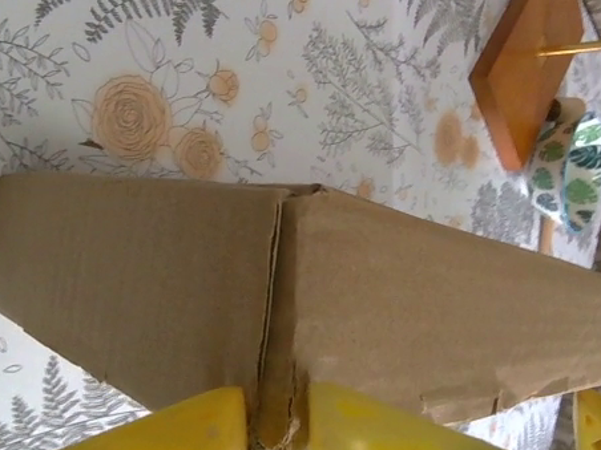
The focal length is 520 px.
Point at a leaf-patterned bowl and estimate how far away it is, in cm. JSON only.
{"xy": [556, 199], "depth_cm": 49.5}
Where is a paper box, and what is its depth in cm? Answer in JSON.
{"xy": [180, 290], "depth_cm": 11.2}
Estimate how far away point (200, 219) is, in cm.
11.0
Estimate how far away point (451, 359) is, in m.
0.14
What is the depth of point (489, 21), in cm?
46.3
